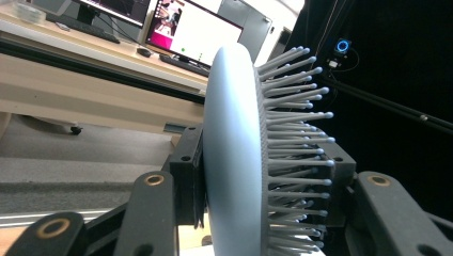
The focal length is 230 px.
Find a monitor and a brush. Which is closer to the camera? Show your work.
Monitor: at (189, 32), depth ≈ 157.7 cm
Brush: at (274, 209), depth ≈ 8.2 cm
Depths: 8.2 < 157.7
Closer to the camera: brush
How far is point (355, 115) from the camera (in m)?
1.260
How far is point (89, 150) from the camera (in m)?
1.553
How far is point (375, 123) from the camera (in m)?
1.162
